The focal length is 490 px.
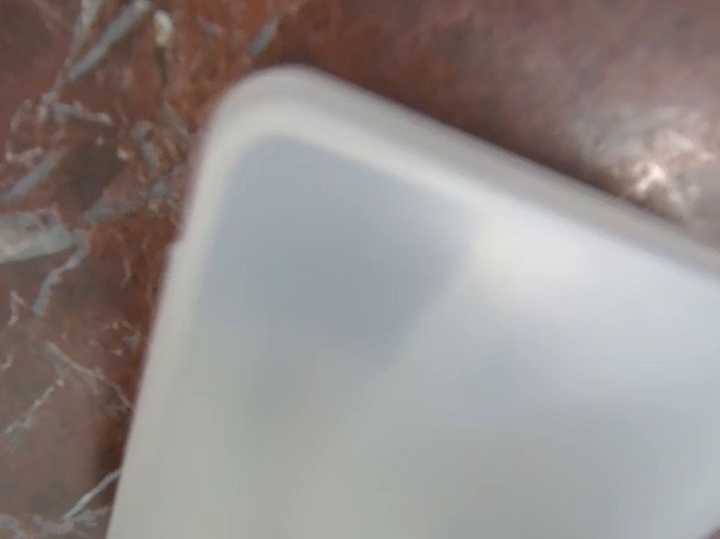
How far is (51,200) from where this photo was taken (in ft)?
0.20

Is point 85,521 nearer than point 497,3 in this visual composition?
No

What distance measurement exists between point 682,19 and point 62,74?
0.07m

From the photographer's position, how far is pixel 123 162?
0.200 feet

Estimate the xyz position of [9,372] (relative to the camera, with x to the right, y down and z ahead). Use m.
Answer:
(-0.059, 0.016, 0.072)

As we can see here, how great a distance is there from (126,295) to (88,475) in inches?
1.57

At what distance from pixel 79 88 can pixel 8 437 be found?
0.201 ft

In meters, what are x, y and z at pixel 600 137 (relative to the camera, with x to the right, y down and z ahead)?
(0.029, -0.015, 0.066)

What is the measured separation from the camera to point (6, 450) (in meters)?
0.08

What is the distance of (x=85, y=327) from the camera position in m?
0.07

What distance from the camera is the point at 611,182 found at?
0.07m

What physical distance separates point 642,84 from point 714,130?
11 mm

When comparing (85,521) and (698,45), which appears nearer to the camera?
(698,45)

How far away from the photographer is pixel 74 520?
8.9 centimetres

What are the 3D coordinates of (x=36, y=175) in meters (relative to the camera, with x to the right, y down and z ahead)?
(-0.043, -0.012, 0.060)

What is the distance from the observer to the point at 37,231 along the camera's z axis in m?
0.06

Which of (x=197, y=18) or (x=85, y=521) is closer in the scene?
(x=197, y=18)

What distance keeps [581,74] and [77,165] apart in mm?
62

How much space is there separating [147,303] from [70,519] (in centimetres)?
5.4

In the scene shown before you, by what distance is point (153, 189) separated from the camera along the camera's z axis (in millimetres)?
63

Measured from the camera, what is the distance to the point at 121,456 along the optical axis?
0.269ft
